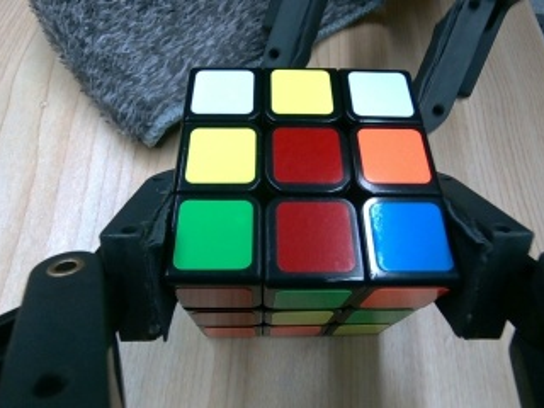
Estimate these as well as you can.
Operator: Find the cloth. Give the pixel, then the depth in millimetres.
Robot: (167, 58), 148 millimeters
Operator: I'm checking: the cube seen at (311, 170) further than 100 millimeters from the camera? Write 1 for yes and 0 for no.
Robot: 0
